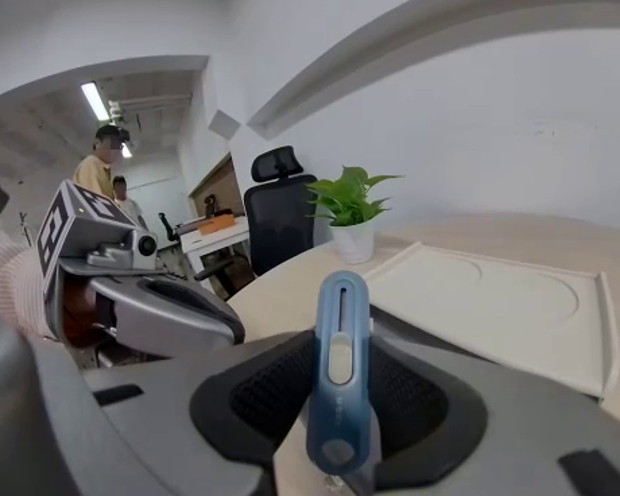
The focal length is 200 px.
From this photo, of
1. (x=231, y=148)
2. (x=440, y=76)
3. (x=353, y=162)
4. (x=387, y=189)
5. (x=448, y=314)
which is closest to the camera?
(x=448, y=314)

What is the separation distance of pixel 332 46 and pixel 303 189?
2.368 feet

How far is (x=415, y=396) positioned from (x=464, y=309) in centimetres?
13.6

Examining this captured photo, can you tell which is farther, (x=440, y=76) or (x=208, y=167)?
(x=208, y=167)

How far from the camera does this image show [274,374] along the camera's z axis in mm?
79

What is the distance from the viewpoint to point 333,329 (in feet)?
0.360

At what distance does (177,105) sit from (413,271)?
4.590m

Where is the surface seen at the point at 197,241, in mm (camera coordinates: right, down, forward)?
(-711, -30, 1238)

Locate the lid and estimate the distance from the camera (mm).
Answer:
(502,301), 138 mm

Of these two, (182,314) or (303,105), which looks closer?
(182,314)

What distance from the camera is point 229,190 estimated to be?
2815mm

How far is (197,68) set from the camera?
4.210 ft

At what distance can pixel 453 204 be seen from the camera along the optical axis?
640 millimetres

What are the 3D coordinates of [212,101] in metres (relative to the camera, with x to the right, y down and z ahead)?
(-0.814, -1.124, 1.340)

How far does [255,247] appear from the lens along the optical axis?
4.268 feet

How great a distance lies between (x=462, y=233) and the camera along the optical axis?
1.514 ft

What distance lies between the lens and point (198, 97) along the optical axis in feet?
7.961

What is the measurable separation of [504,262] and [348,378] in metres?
0.230

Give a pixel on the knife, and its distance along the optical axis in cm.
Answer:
(343,368), 10.1 cm
